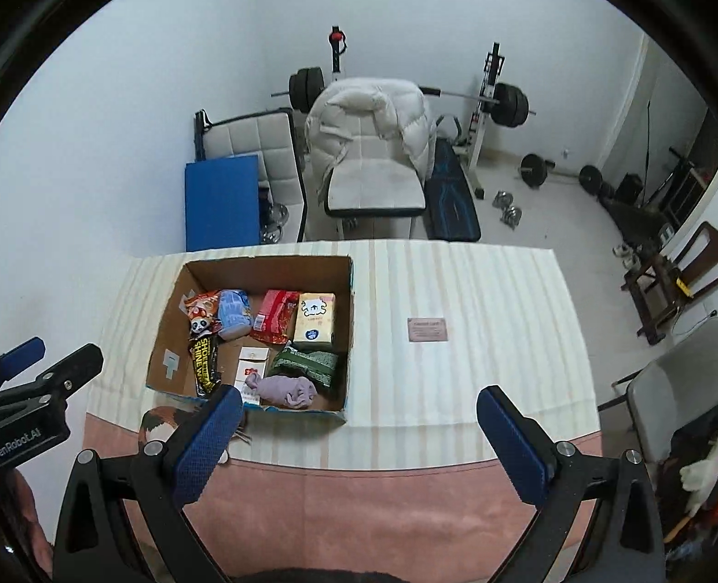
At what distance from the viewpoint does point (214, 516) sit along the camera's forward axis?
13.10 inches

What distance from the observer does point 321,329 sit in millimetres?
466

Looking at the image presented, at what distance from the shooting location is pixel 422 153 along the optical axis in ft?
4.058

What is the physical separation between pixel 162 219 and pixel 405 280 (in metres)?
0.831

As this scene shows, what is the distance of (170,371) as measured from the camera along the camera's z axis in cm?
42.3

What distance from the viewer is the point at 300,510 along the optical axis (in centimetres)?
35.3

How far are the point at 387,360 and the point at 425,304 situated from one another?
0.141m

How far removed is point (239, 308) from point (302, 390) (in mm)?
217

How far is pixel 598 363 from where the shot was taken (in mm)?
1146

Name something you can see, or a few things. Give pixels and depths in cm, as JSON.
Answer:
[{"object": "small card", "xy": [428, 330], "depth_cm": 52.2}]

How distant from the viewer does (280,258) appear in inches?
18.89

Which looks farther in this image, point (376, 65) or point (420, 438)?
point (376, 65)

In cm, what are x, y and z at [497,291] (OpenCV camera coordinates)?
(30.0, -0.3, 56.4)

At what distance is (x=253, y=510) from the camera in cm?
34.7

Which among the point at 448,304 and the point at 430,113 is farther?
the point at 430,113

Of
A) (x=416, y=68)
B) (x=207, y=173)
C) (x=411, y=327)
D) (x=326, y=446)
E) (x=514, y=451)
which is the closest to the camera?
(x=514, y=451)

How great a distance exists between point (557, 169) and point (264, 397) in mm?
2985

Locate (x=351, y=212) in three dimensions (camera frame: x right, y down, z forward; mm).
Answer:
(-33, -333, 1157)
